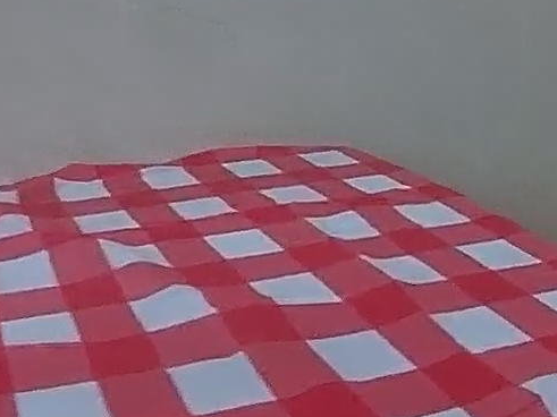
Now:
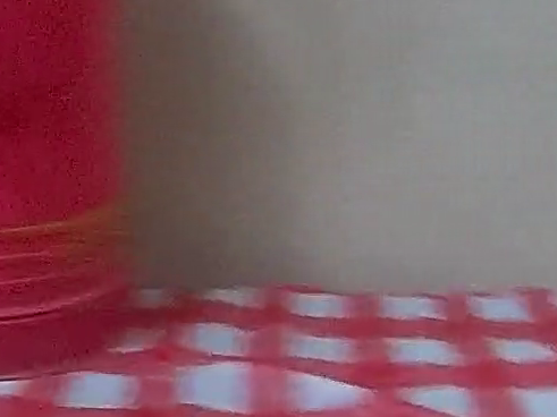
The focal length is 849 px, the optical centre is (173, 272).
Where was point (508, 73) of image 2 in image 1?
out of view
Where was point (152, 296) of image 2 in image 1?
out of view
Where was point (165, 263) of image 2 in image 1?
out of view
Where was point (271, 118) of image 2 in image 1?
out of view
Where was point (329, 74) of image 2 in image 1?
out of view
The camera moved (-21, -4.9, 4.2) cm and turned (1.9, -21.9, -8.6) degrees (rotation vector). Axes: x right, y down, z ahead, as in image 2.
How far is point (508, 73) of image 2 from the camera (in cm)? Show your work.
Same point in image 1: out of view, so can't triangulate
Depth by eye ≈ 48.7 cm
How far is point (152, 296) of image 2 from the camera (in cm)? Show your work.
Same point in image 1: out of view, so can't triangulate
Depth by eye ≈ 51.8 cm
